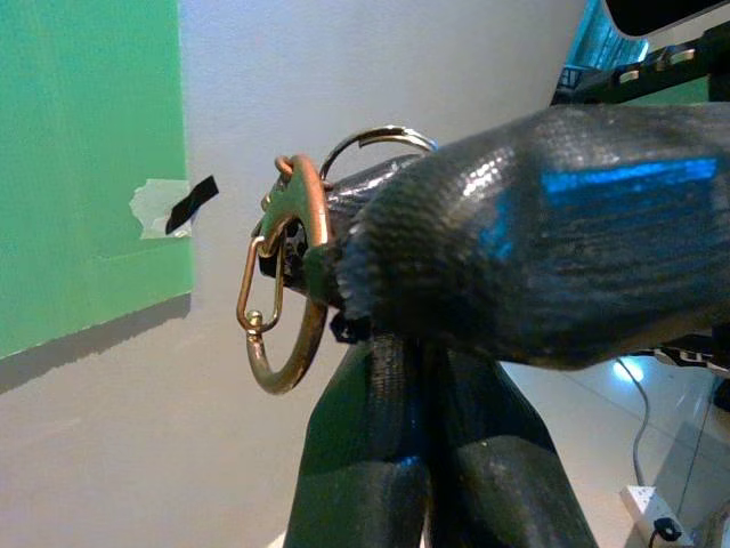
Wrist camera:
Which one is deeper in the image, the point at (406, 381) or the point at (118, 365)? point at (118, 365)
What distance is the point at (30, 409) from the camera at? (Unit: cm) 34.0
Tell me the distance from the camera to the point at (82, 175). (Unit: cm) 28.8
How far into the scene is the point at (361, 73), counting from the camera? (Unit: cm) 45.0
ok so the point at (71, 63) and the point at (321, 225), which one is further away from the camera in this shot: point at (71, 63)
